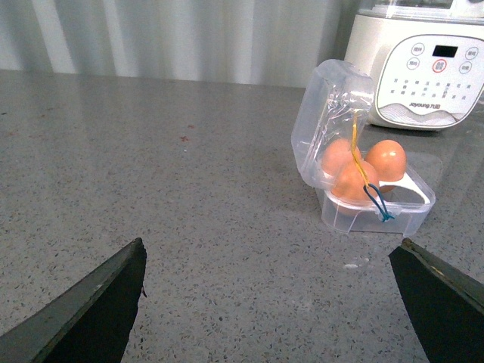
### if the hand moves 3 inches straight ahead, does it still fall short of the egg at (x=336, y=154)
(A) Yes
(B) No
(A) Yes

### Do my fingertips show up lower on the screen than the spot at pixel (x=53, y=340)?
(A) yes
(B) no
(B) no

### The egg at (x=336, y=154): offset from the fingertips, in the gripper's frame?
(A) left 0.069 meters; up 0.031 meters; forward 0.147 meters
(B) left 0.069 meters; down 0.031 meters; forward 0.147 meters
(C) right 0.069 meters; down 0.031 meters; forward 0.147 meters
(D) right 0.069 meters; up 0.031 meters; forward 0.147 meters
(C) right 0.069 meters; down 0.031 meters; forward 0.147 meters

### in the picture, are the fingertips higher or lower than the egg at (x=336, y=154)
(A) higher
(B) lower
(B) lower

